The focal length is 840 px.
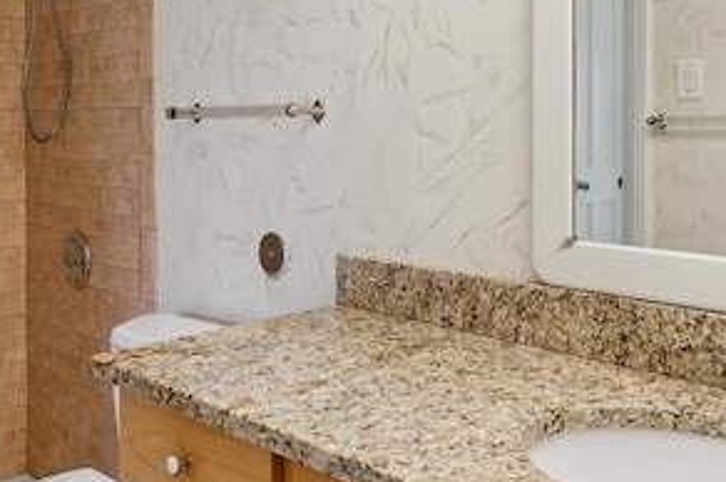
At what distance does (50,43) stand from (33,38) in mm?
82

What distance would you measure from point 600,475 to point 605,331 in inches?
11.3

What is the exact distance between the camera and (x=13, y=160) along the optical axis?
268 cm

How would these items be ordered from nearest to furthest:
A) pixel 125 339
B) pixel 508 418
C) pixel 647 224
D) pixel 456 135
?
pixel 508 418, pixel 647 224, pixel 456 135, pixel 125 339

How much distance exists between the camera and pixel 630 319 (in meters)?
1.28

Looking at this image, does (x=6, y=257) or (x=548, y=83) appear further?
(x=6, y=257)

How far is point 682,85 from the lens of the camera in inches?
49.3

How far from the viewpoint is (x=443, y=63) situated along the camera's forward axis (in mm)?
1517

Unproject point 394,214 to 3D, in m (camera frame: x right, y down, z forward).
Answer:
(0.06, -0.05, 1.63)

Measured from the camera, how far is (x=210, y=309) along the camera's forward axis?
6.86ft

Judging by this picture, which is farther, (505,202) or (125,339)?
(125,339)

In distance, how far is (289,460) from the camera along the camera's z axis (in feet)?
3.42

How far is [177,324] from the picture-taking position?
1.95 m

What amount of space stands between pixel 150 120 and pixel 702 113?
4.75ft

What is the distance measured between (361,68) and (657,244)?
0.69 metres

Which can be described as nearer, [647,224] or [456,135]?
[647,224]

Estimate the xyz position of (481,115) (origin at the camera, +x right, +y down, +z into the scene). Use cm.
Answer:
(21, -22, 147)

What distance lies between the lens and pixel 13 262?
2719 mm

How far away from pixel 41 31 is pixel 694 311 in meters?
2.16

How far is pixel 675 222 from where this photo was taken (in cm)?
126

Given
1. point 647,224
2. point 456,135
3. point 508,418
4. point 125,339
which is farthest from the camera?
point 125,339

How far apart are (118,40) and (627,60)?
1504 millimetres

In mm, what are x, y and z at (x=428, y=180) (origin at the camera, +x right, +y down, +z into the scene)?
(122, -117, 1565)
